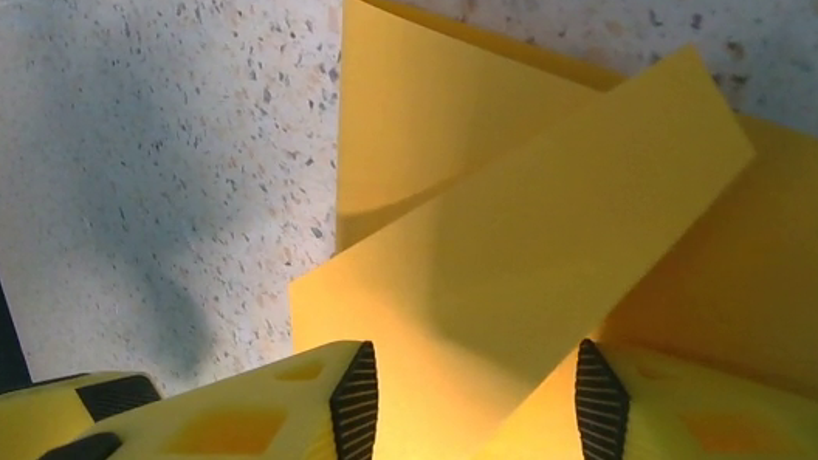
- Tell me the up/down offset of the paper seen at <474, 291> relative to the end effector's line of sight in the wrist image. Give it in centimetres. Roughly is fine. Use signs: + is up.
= +1
